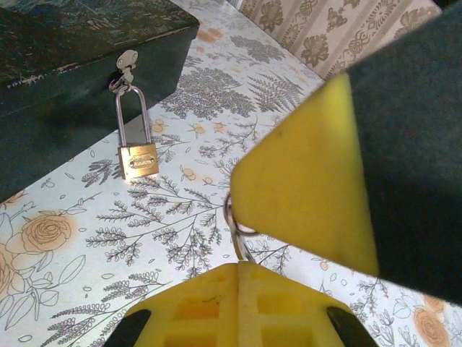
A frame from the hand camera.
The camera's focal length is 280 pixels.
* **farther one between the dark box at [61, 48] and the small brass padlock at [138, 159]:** the small brass padlock
